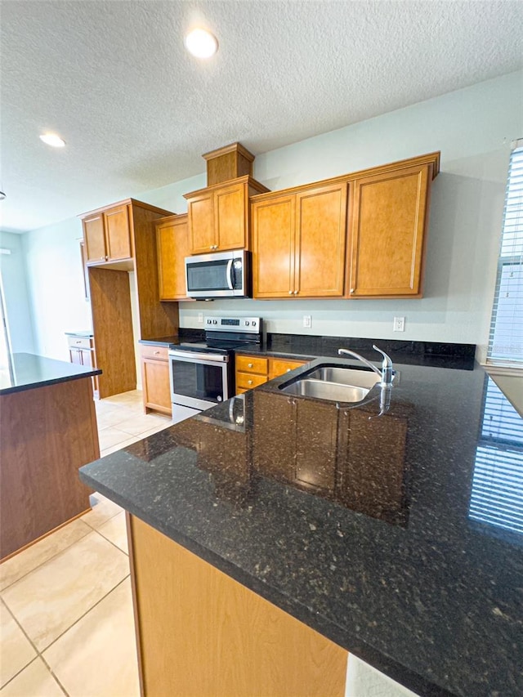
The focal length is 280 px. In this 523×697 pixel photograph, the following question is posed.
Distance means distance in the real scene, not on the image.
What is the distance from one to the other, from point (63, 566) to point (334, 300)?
8.35ft

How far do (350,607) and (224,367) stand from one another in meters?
2.21

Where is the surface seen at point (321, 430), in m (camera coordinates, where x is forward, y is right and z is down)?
(0.84, 0.18, 0.24)

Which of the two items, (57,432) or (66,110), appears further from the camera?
(66,110)

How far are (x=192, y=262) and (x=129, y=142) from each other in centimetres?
116

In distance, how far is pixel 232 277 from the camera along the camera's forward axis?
2629 mm

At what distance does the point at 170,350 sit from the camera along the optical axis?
2.91 m

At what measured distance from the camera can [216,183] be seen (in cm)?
273

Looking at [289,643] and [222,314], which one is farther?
[222,314]

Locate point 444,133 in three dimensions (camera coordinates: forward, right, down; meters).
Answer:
(2.06, 1.33, -1.57)

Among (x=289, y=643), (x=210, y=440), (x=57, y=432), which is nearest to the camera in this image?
(x=289, y=643)

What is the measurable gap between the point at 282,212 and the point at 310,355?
124cm

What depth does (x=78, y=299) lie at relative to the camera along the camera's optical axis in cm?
489

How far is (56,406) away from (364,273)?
2.21m

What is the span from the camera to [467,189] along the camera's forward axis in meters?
2.01

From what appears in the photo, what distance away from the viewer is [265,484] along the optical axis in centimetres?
59

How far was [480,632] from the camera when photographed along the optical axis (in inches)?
12.5

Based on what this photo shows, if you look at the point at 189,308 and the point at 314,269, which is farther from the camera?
the point at 189,308

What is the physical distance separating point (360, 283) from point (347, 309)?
15.4 inches

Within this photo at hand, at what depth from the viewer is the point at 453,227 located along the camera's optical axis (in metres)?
2.07

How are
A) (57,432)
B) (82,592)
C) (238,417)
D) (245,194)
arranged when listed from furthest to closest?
(245,194) > (57,432) > (82,592) > (238,417)

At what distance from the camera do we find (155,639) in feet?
2.31

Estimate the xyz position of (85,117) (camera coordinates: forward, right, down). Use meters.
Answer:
(2.22, -1.39, -1.82)
